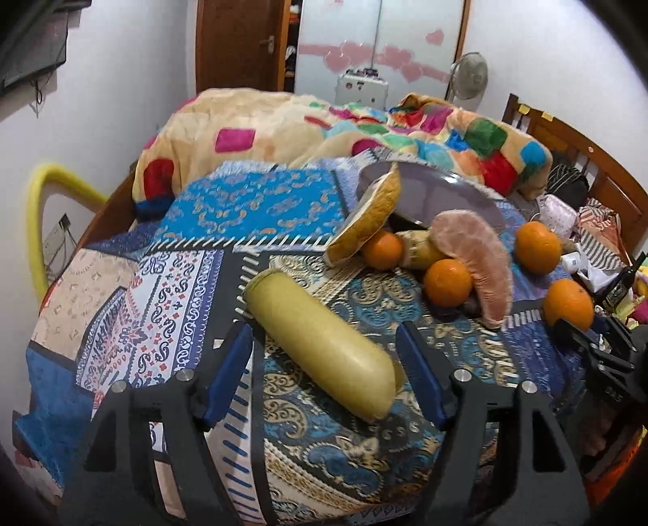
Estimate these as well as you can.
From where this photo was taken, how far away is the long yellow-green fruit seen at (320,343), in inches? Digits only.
4.6
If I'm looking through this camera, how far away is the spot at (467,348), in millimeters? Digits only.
149
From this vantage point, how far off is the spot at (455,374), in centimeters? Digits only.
6.9
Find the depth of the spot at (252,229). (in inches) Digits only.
8.9
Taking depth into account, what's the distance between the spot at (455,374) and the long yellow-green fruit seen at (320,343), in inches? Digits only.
2.6
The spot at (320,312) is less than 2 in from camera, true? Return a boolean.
False
